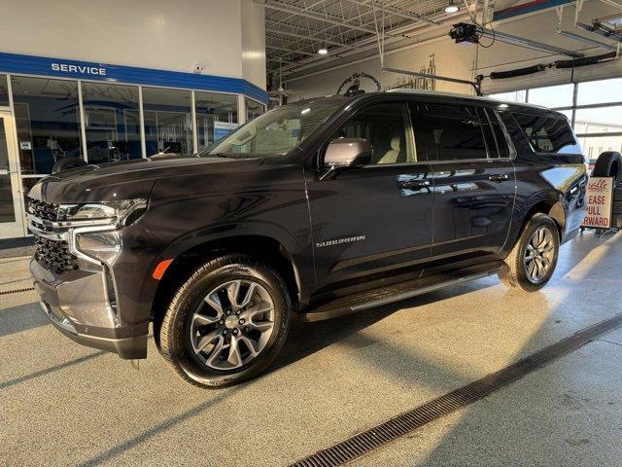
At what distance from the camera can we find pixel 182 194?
2463 mm

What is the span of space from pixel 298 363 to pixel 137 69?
8405 millimetres

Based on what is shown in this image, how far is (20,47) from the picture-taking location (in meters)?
8.08

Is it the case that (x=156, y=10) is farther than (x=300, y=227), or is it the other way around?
(x=156, y=10)

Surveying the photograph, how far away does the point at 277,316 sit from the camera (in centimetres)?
284

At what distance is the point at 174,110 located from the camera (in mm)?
10969

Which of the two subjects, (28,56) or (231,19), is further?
(231,19)

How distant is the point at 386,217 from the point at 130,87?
8.25 metres

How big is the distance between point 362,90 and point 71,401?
2.96 meters

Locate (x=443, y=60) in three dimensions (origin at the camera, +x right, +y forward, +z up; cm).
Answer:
(527, 1759, 685)

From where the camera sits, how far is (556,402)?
258 centimetres

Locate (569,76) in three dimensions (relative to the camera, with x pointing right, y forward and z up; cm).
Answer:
(822, 1411, 500)

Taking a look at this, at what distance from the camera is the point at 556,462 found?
2078 millimetres

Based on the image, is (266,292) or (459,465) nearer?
(459,465)

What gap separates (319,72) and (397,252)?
22463mm

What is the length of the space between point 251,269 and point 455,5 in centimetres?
1390

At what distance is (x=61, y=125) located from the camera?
9.89m

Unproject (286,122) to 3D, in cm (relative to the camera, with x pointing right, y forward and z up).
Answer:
(-20, 357, 90)

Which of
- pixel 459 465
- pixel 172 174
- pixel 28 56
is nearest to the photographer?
pixel 459 465

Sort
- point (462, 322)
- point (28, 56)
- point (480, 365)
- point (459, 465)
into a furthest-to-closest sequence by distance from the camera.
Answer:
1. point (28, 56)
2. point (462, 322)
3. point (480, 365)
4. point (459, 465)

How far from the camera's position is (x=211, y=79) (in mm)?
10391

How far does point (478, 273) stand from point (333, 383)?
6.26 ft

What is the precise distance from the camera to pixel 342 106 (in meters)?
3.22
